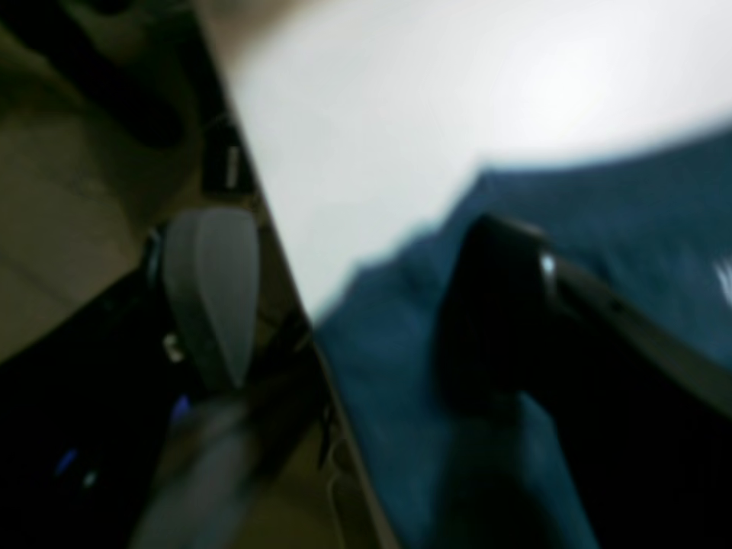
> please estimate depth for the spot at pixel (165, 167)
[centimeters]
94.9 centimeters.
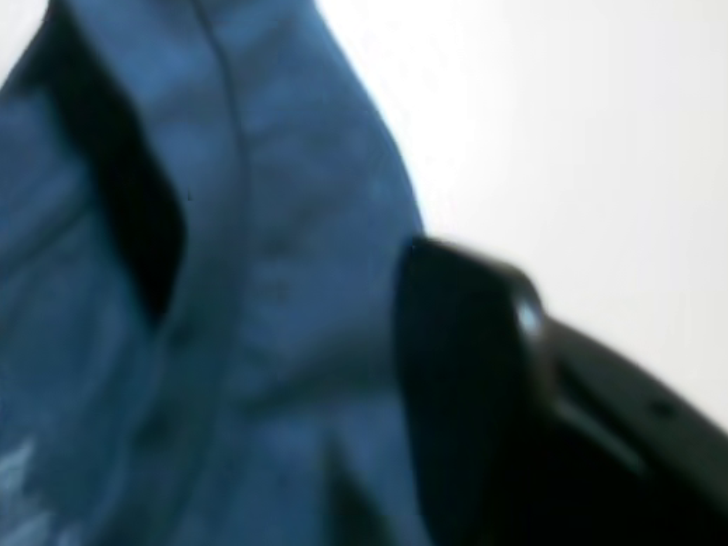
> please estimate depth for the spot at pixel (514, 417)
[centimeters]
8.0 centimeters.
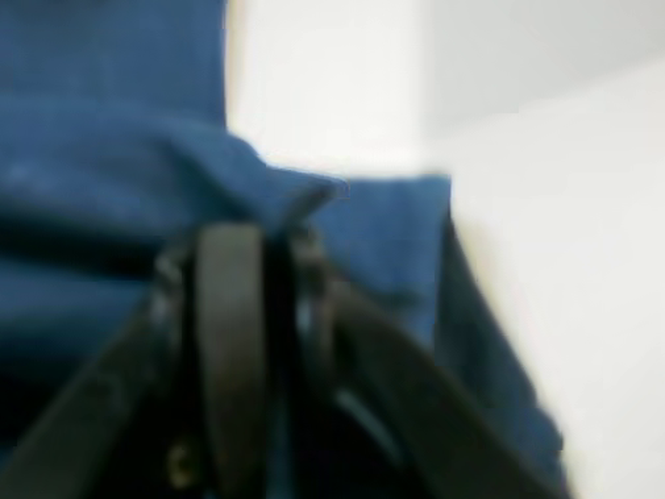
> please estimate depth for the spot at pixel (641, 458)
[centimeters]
17.1 centimeters.
